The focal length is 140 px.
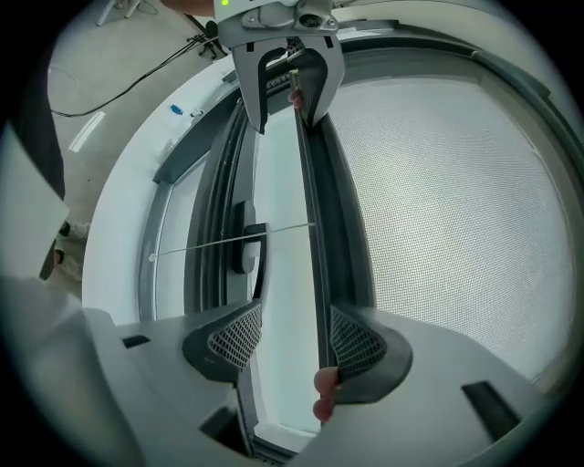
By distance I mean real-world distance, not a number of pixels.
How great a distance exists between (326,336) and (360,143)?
28.1 centimetres

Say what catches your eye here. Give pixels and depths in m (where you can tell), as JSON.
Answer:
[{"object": "dark window handle", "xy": [245, 247]}, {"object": "thin cord", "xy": [211, 243]}, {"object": "bar", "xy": [321, 275], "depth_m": 0.109}]

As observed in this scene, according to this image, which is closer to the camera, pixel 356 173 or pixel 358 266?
pixel 358 266

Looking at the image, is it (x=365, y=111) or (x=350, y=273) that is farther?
(x=365, y=111)

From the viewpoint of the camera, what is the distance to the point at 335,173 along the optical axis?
0.121 m

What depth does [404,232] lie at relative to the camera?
15.1cm

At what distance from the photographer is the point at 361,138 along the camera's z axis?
207mm

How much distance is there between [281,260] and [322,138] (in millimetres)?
165

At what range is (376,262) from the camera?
0.515 ft

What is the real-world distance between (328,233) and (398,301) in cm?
13.1

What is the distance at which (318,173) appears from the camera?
5.00 inches

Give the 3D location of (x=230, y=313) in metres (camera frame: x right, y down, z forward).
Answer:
(-0.039, 0.049, 0.072)

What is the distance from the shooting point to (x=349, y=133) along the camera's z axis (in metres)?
0.218

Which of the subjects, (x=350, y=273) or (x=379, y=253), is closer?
(x=350, y=273)

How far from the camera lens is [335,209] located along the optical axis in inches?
4.58

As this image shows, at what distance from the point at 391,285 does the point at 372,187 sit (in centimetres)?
13.7

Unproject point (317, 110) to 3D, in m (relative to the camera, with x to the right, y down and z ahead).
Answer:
(0.025, -0.137, 0.124)

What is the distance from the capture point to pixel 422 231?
0.141m
